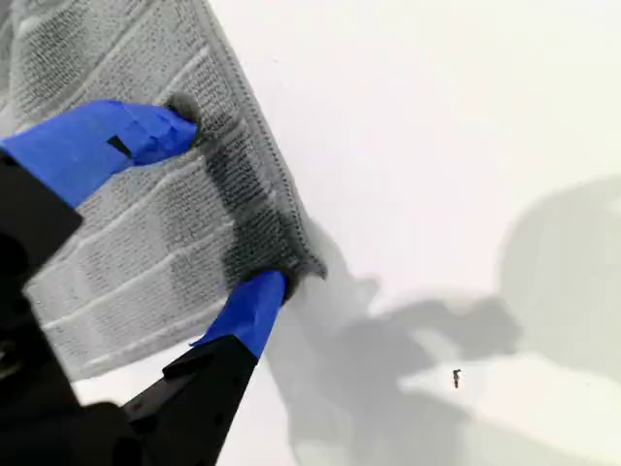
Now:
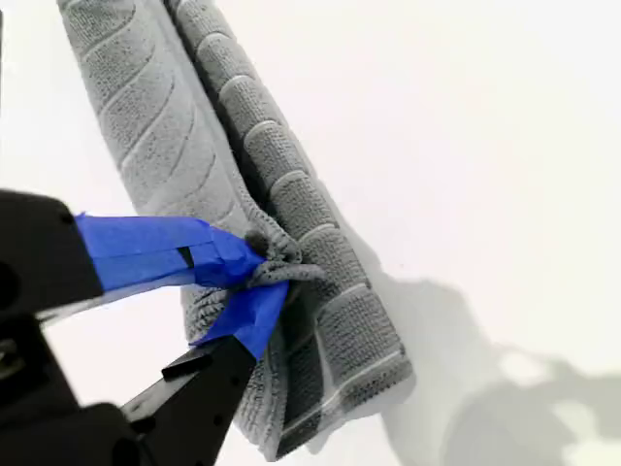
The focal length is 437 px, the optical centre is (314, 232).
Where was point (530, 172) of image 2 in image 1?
out of view
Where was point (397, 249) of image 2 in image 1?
[270, 66]
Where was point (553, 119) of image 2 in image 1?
out of view
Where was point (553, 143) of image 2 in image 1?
out of view
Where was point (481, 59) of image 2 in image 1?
out of view
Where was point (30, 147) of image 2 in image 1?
out of view
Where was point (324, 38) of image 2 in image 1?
out of view
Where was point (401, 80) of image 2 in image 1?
out of view
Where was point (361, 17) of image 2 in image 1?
out of view
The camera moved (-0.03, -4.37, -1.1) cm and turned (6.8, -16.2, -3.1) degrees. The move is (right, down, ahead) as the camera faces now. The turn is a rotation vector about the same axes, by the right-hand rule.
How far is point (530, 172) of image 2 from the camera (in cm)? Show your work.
Same point in image 1: out of view, so can't triangulate
Depth by eye ≈ 12.4 cm
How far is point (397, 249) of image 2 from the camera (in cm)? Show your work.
Same point in image 1: (270, 66)
Lens distortion: small
With the camera's turn undone = (270, 66) rotated by (-6.8, 16.2, 3.1) degrees = (402, 123)
Shift in y = 123 − 249 = -126 px
Pixels from centre = 123 − 232 = -109 px
Depth = (focal length × move down − pixels from centre × move ahead) ÷ shift = (437 × (-4.37) − (-109) × (-1.1)) ÷ (-126) = (-1909.69 − 119.9) ÷ (-126) = -2029.59 ÷ (-126) = 16.1 cm
